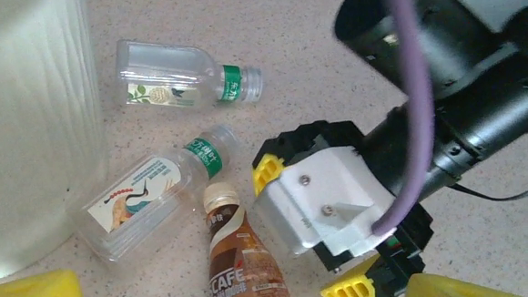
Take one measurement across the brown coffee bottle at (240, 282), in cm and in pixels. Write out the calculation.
Physical size ≈ 5.5 cm
Opposite edges: (210, 290), (281, 273)
Apparent size = √((281 - 210)² + (290 - 273)²) = 73 px
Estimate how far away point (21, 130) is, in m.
0.188
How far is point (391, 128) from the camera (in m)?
0.217
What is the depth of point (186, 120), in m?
0.404
